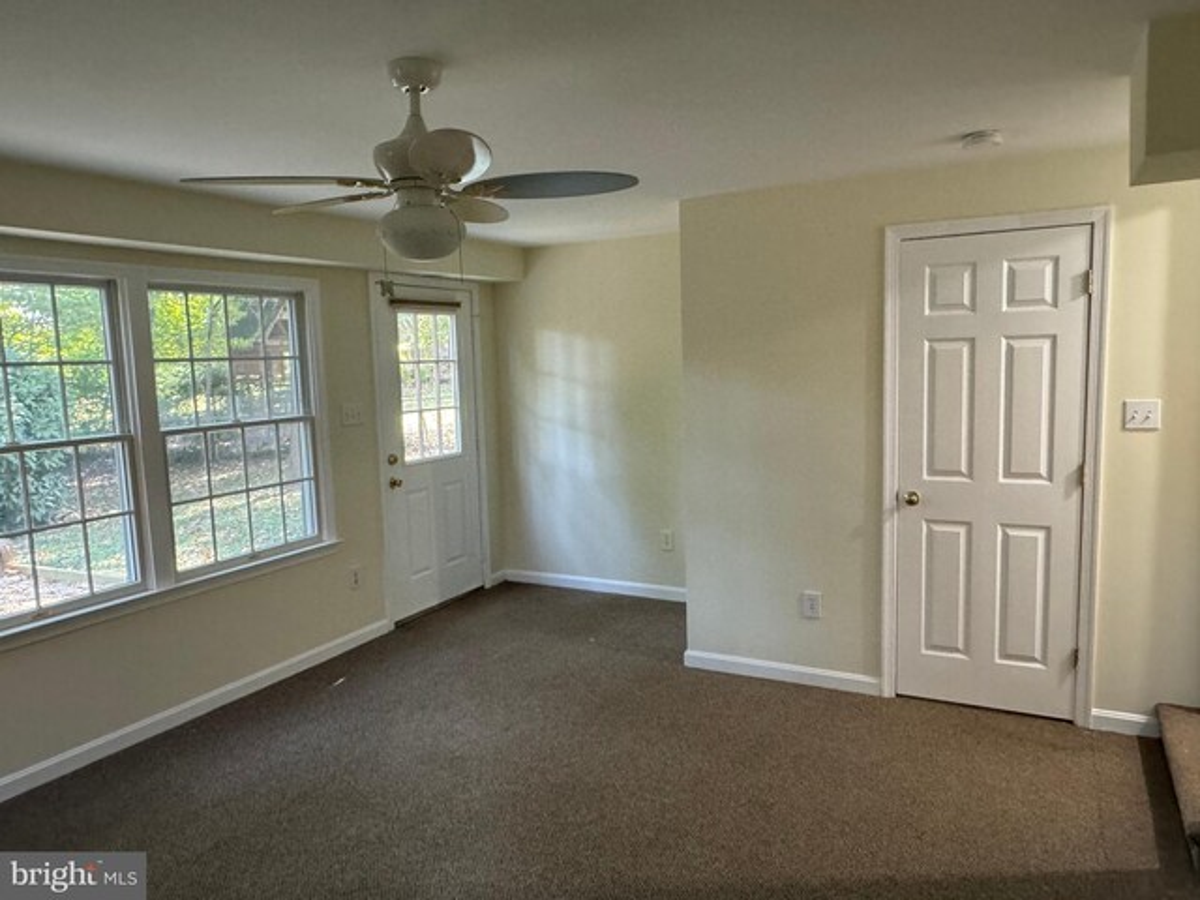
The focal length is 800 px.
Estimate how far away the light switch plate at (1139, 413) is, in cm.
291.2
